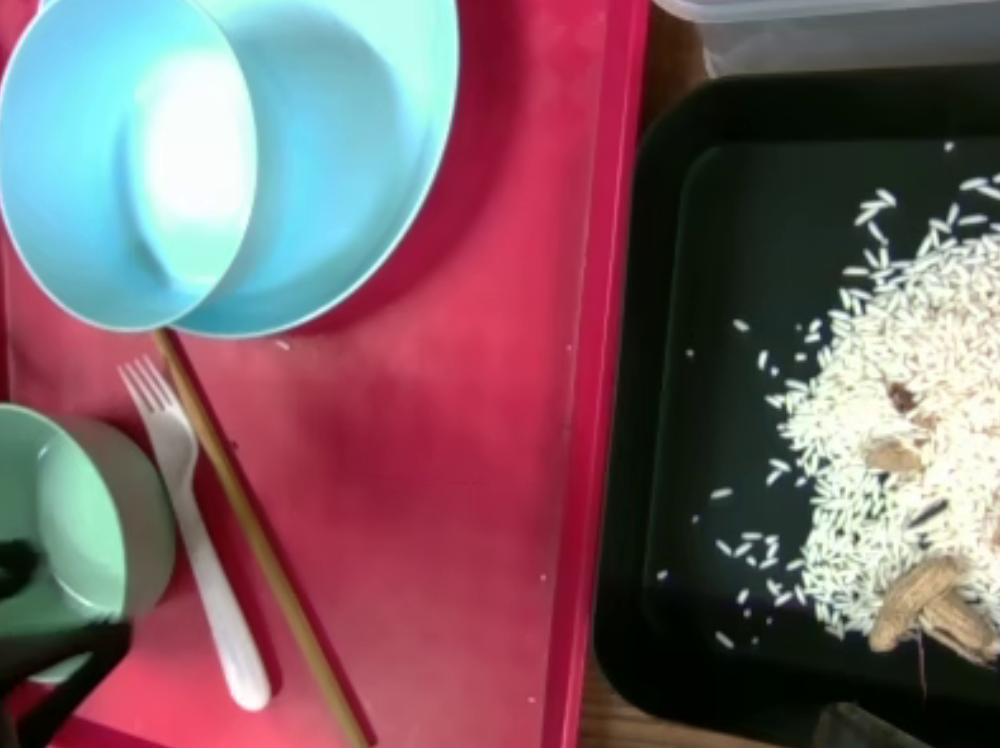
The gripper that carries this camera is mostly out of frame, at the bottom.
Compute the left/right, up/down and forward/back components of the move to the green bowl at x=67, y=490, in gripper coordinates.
16.3 centimeters left / 11.1 centimeters down / 26.7 centimeters forward.
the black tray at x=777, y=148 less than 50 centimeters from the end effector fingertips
Yes.
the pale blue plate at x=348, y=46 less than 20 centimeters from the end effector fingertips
No.
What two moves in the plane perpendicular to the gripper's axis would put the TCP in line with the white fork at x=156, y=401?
11.1 centimeters left / 6.1 centimeters down.
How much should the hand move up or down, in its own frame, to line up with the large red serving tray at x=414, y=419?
5.2 centimeters down.
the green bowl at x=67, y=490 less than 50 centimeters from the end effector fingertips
Yes.
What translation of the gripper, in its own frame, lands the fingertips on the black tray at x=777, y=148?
11.0 centimeters right / 4.8 centimeters up / 19.2 centimeters forward.
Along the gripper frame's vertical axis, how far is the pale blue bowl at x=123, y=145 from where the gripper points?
4.1 centimeters up.
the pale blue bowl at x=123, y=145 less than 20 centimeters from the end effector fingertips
No.
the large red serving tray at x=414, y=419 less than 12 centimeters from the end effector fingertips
No.
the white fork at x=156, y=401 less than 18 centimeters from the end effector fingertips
No.
